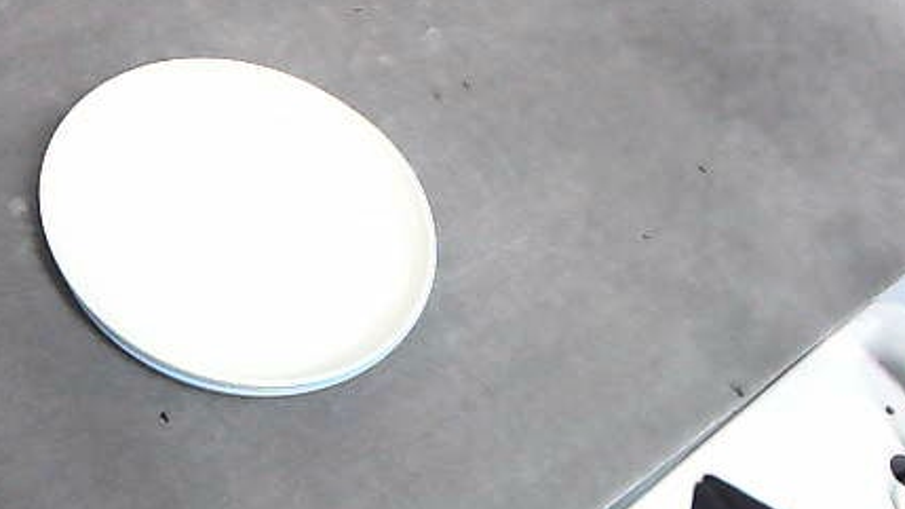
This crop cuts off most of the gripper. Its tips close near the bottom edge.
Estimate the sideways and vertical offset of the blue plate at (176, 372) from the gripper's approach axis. Left: 8 cm / down: 13 cm
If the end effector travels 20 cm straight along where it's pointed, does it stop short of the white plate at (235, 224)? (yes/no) Yes
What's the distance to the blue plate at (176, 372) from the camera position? 45 cm
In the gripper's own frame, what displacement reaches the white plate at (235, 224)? Left: 6 cm / down: 8 cm / forward: 38 cm
